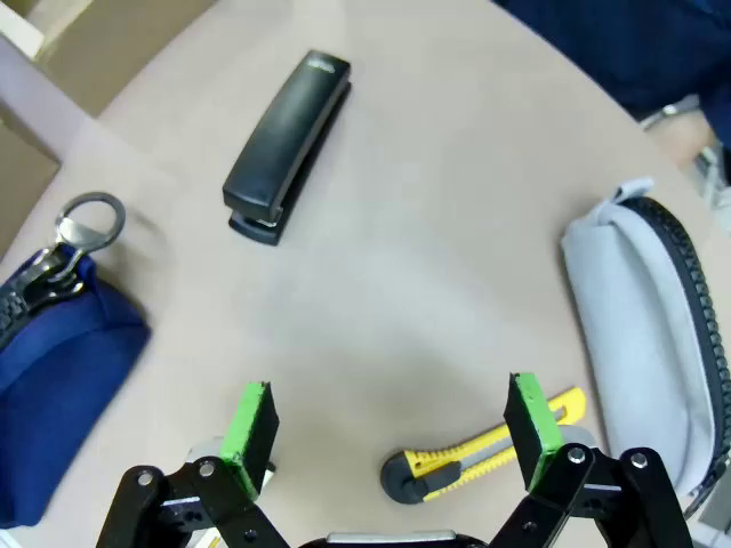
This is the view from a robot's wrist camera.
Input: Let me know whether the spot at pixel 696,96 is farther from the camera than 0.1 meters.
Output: Yes.
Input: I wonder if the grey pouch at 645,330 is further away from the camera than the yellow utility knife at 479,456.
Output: No.
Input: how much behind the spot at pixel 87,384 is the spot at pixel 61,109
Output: Looks like 0.044 meters.
